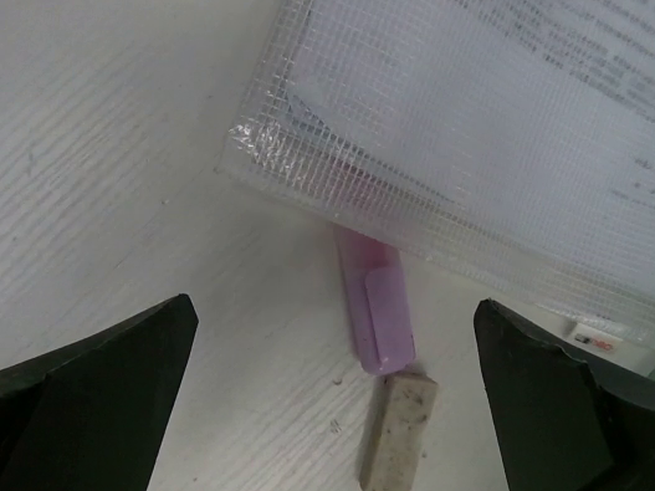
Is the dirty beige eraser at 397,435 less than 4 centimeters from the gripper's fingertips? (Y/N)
N
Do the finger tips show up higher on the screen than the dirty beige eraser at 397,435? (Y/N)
Y
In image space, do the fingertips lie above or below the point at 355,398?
above
